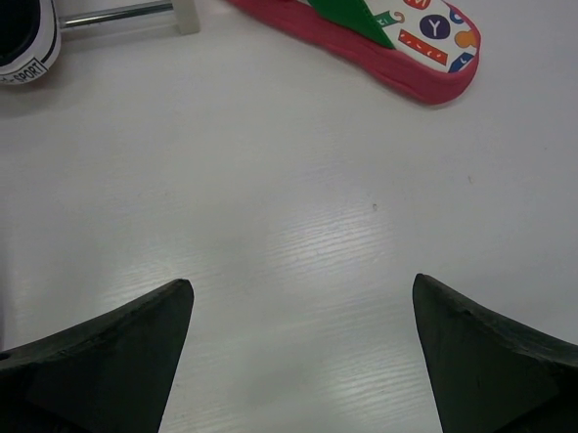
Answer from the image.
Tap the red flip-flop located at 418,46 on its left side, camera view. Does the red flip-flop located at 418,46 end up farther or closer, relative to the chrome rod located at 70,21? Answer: Farther
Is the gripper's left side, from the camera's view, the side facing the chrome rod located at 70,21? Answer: Yes
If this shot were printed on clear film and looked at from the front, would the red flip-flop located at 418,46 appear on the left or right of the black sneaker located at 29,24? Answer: Right
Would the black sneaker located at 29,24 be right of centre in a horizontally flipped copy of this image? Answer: Yes
